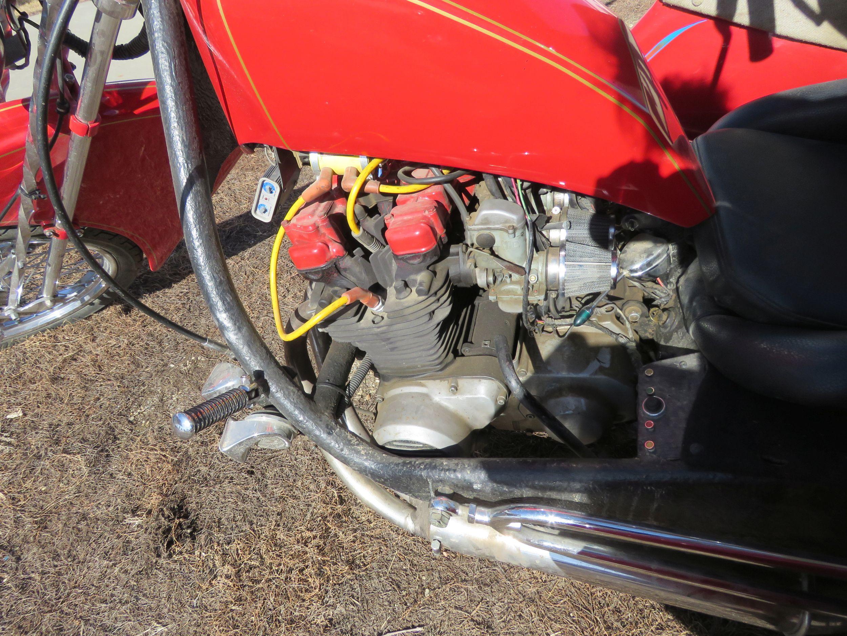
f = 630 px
What does the rubber hose seen at x=534, y=401 measure across (millimeters)? Answer: approximately 20 millimeters
What would a ruler say the footpeg spring is, lengthwise (millimeters)? Answer: approximately 111 millimeters
Give an estimate of the overall length of the carburetor seen at x=551, y=265. (Unit: millimeters) Answer: approximately 201 millimeters
width check, the footpeg spring vs 10 millimeters: is it wider Answer: yes
